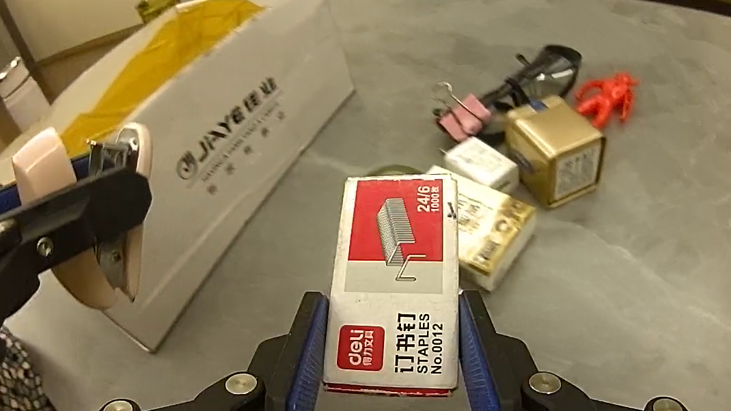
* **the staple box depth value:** 12.0 cm
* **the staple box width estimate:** 3.7 cm
